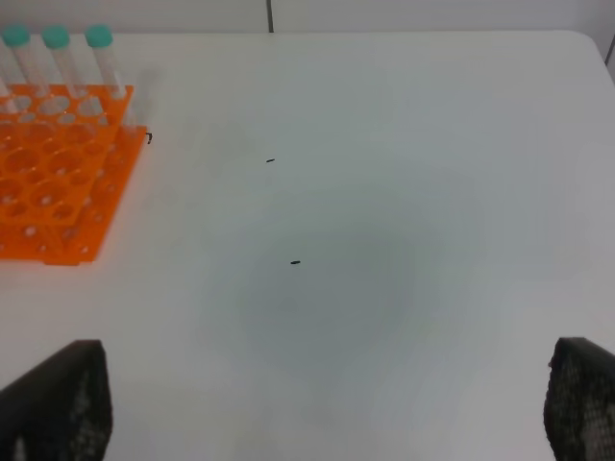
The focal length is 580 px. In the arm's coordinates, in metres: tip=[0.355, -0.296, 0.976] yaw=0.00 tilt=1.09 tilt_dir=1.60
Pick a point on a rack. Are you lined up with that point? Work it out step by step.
Rack: pixel (48, 192)
Going straight down, the gripper lands: below the image
Gap right in the image ~ -0.218 m
Gap up in the image ~ 0.270 m
Image right, in the arm's axes = (cos(yaw), sin(yaw)) = (cos(0.00), sin(0.00)) = (1.000, 0.000)
Image up, in the arm's axes = (-sin(yaw), cos(yaw)) = (0.000, 1.000)
Move = gap right * image right + gap up * image up = -0.218 * (1.000, 0.000) + 0.270 * (0.000, 1.000) = (-0.218, 0.270) m
Target = tip + move = (0.355, -0.296) + (-0.218, 0.270) = (0.137, -0.026) m
Length of the move = sqrt((-0.218)**2 + 0.270**2) = 0.347 m
Lined up (within 0.02 m)? 0.347 >= 0.02, so no
